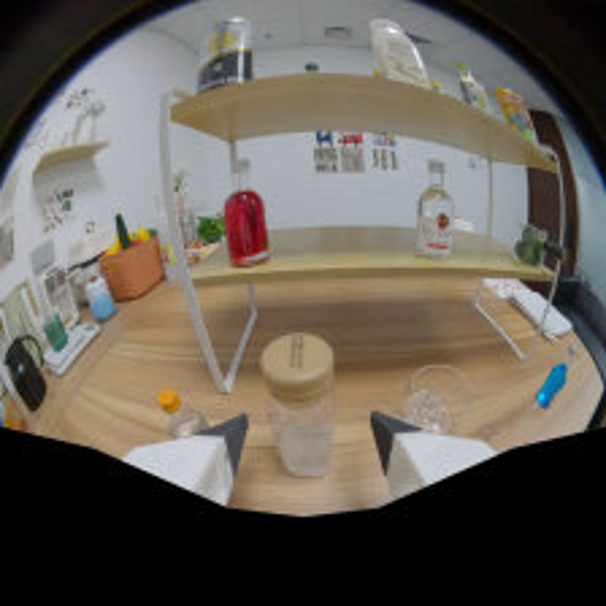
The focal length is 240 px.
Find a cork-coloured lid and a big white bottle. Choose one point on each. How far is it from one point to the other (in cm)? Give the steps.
Cork-coloured lid: at (298, 369), depth ≈ 11.2 cm
Big white bottle: at (436, 209), depth ≈ 17.9 cm
Gap in the image plane ≈ 17.2 cm
Depth gap = 17.9 − 11.2 = 6.7 cm
Total distance = √(gap in the image plane² + depth gap²) = √(17.2² + 6.7²) = 18.5 cm
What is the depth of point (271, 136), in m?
1.58
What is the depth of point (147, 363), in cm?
32.8
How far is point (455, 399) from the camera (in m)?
0.18
